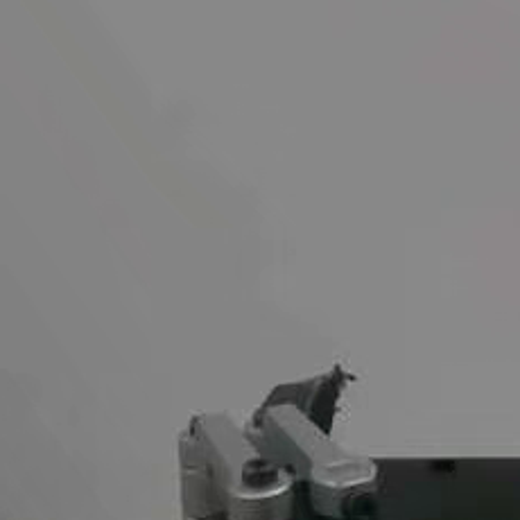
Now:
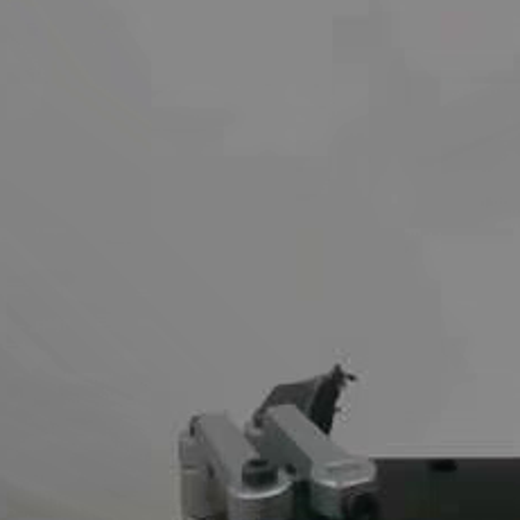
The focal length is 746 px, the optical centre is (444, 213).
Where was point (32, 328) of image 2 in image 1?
out of view
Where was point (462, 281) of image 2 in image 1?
[424, 302]
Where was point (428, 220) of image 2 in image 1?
[394, 236]
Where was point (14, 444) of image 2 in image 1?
out of view
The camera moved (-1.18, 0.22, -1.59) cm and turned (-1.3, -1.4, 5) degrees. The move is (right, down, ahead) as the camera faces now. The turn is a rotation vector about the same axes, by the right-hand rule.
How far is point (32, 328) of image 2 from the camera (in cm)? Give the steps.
In image 1: out of view, so can't triangulate
Depth by eye ≈ 63.7 cm
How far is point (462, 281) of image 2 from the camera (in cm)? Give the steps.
In image 1: (424, 302)
Lens distortion: small
Without the rotation = (424, 302) rotated by (1.3, 1.4, -5) degrees = (449, 285)
Shift in x = 449 - 462 = -13 px
Pixels from centre = 449 - 444 = 5 px
Depth = (focal length × move right - pixels from centre × move ahead) / shift = (746 × (-1.18) - 5 × (-1.59)) / (-13) = (-880.28 - (-7.95)) / (-13) = -872.33 / (-13) = 67.1 cm
